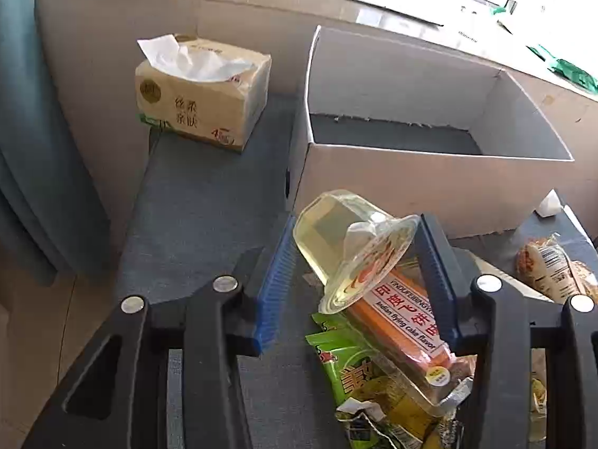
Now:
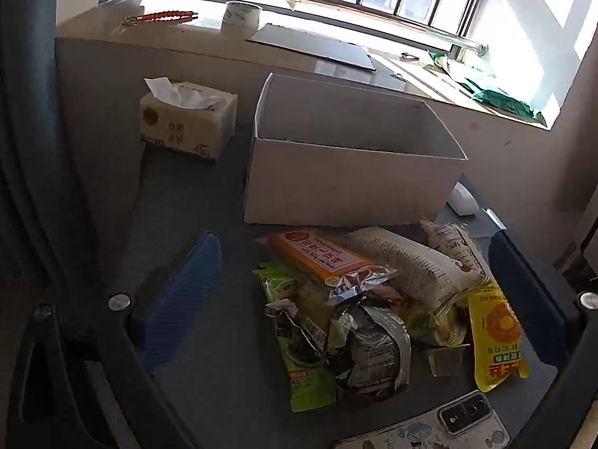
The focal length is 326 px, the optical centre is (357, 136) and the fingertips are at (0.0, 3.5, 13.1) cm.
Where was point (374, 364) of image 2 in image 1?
out of view
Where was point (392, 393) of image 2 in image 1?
out of view
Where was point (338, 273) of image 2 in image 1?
[443, 360]
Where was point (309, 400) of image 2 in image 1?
out of view
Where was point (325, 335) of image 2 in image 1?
[421, 444]
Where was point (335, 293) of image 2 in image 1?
[443, 397]
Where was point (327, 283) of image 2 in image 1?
[430, 379]
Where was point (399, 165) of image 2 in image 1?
[490, 173]
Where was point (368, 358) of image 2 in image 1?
out of view
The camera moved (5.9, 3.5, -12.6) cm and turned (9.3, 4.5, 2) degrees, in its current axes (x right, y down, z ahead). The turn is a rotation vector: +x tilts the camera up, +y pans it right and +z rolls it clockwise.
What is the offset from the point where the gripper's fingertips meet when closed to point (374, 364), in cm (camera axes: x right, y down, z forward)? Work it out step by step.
In image 1: out of view, so can't triangulate
Estimated depth: about 18.9 cm
Right of the camera: about 1.2 cm
Down from the camera: about 16.1 cm
Offset = (right, down, depth) - fingertips = (1.2, 16.1, 18.9) - (0.0, 3.5, 13.1) = (1.2, 12.6, 5.8) cm
Between the fingers? no
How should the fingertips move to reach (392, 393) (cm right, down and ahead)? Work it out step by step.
In image 1: out of view, so can't triangulate
Estimated depth: about 19.4 cm
Right of the camera: about 2.8 cm
Down from the camera: about 20.0 cm
Offset = (right, down, depth) - fingertips = (2.8, 20.0, 19.4) - (0.0, 3.5, 13.1) = (2.8, 16.5, 6.3) cm
Between the fingers? no
